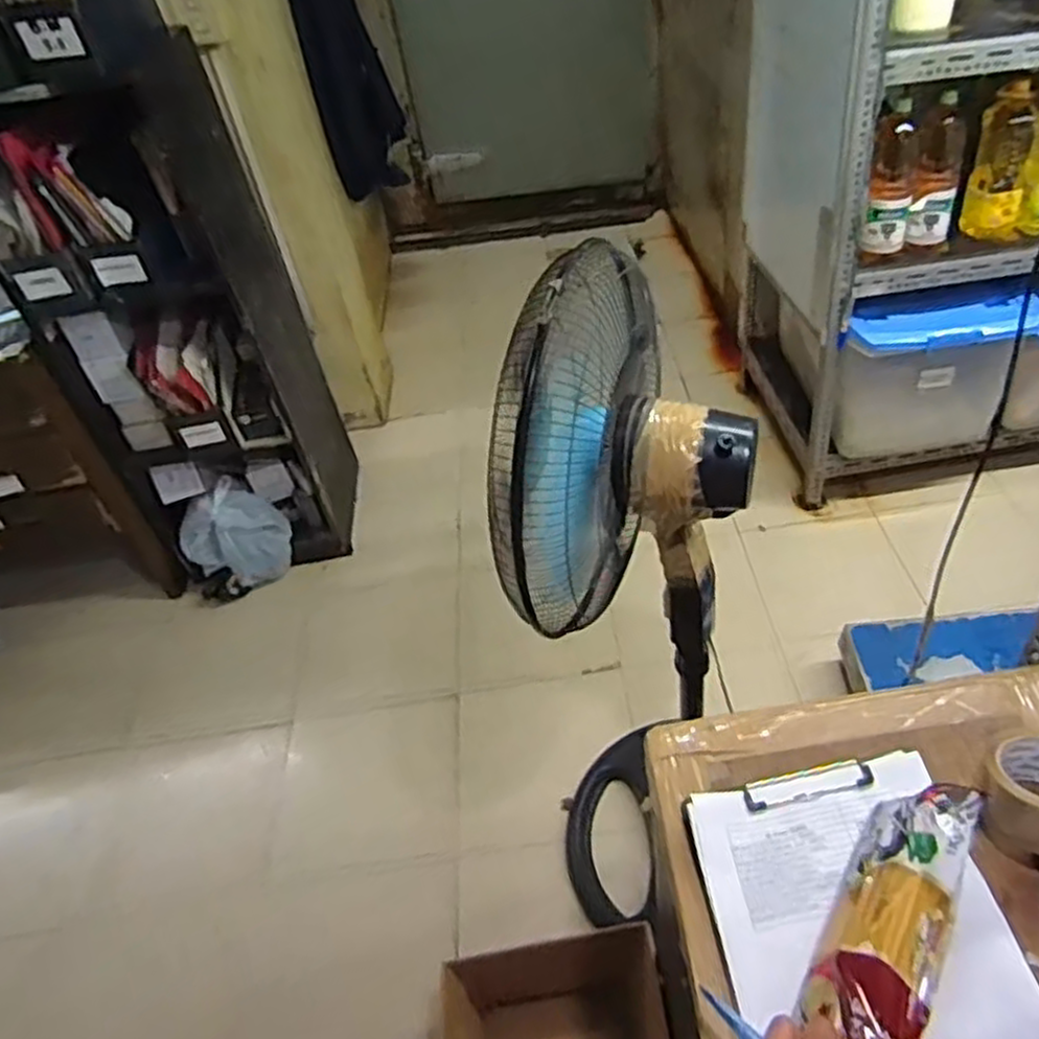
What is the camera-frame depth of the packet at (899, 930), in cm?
60.5
